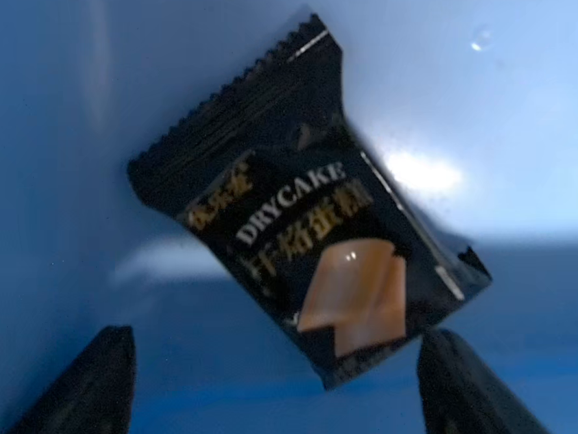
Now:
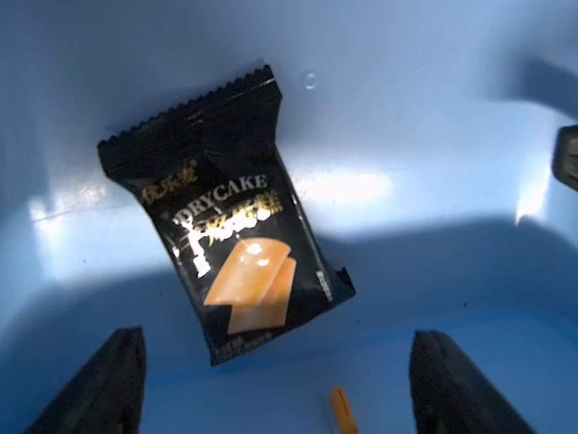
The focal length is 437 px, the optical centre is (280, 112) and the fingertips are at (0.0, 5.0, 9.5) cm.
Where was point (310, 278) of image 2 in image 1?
[429, 277]
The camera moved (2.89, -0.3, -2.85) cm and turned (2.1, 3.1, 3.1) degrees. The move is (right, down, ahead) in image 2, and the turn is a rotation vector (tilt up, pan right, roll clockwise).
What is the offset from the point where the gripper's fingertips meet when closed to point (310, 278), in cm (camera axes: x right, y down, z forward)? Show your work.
Same point in image 1: (429, 277)
Lens distortion: small
Without the rotation = (429, 277) rotated by (-2.1, -3.1, -3.1) degrees = (414, 285)
Parallax in x = 414 - 310 = 104 px
Pixels from centre = 414 - 280 = 134 px
Depth = (focal length × move right - pixels from centre × move ahead) / parallax = (437 × 2.89 - 134 × (-2.85)) / 104 = (1262.93 - (-381.9)) / 104 = 1644.83 / 104 = 15.8 cm
Right of the camera ≈ 1.1 cm
Down from the camera ≈ 5.6 cm
From the fingertips = (right, down, depth) - fingertips = (1.1, 5.6, 15.8) - (0.0, 5.0, 9.5) = (1.1, 0.6, 6.3) cm
Is that point where the fingertips would close? no
